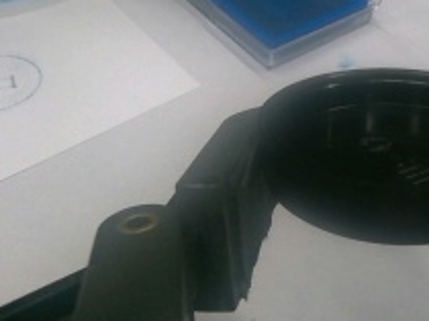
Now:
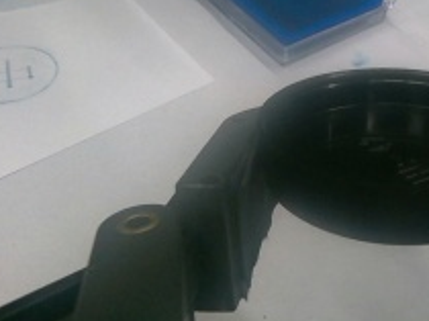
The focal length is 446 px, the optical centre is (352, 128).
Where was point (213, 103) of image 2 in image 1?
[199, 108]
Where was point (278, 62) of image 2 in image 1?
[264, 66]
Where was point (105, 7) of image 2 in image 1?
[89, 14]
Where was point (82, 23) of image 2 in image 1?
[66, 31]
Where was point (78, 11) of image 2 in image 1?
[62, 19]
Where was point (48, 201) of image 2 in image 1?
[32, 210]
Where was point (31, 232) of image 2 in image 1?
[16, 241]
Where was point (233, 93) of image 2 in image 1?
[220, 97]
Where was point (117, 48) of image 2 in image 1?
[102, 55]
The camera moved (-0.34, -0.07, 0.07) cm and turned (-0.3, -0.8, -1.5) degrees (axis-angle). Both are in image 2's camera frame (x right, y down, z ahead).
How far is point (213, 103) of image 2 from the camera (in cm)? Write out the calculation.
In image 1: (199, 108)
Lens distortion: small
With the camera's turn undone = (199, 108) rotated by (0.3, 0.8, 1.5) degrees = (206, 102)
Shift in x = 206 - 213 = -7 px, too small to triangulate
Depth by eye: about 22.0 cm
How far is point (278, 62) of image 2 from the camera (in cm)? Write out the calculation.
In image 1: (264, 66)
Lens distortion: small
With the camera's turn undone = (264, 66) rotated by (0.3, 0.8, 1.5) degrees = (272, 62)
Shift in x = 272 - 278 = -6 px, too small to triangulate
Depth by eye: about 24.7 cm
